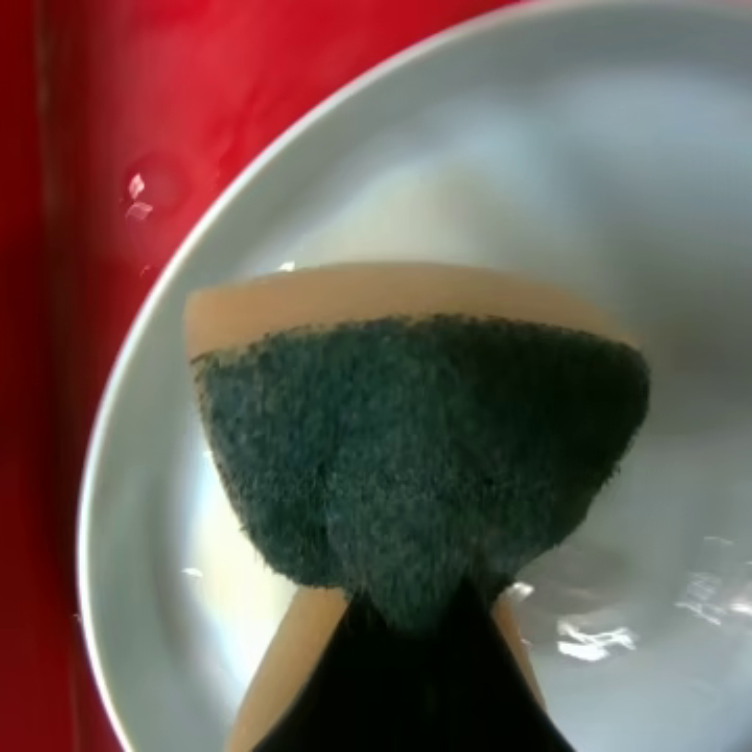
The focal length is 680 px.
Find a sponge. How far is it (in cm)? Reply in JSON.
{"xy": [423, 400], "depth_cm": 7.6}
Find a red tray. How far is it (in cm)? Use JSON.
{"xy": [65, 95], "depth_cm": 10.4}
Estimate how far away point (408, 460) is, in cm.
7.8
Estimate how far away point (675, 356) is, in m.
0.134
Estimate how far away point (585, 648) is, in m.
0.149
